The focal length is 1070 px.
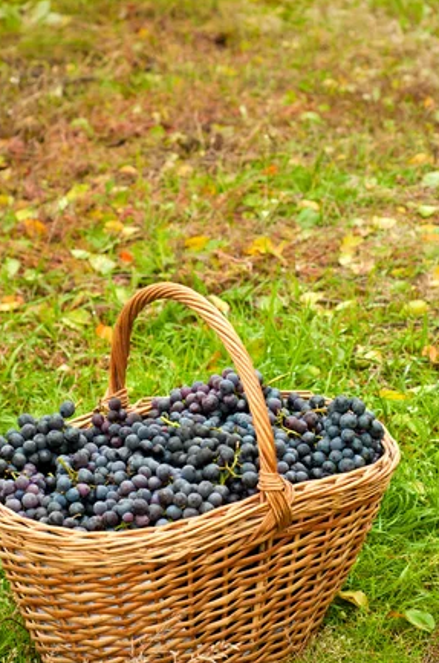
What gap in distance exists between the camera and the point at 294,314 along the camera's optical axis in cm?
372

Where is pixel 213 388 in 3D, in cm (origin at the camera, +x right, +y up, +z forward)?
(-1, -13, 255)

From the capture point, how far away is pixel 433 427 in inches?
125

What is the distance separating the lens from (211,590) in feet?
7.14

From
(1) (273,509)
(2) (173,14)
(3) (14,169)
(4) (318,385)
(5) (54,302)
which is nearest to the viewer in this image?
(1) (273,509)

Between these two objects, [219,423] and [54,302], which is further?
[54,302]

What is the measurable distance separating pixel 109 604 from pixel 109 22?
509 centimetres

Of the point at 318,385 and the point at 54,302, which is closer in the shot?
the point at 318,385

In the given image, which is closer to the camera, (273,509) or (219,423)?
(273,509)

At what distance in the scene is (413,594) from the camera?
2632mm

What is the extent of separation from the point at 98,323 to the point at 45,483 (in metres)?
1.55

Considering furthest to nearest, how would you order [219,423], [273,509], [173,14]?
[173,14], [219,423], [273,509]

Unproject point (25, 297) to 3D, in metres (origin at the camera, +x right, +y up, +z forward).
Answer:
(-0.73, 0.13, 4.05)

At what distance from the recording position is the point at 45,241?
440 cm

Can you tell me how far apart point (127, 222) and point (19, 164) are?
88cm

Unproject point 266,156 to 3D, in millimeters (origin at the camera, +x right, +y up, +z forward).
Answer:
(215, 789, 4855)

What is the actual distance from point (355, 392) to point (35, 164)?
7.65ft

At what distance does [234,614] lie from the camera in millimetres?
2227

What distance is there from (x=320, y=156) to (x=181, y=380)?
5.70 feet

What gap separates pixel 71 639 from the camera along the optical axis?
2.22 m

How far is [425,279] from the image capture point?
13.0ft

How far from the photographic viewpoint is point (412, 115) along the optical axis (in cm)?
528

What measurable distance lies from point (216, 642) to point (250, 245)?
220cm
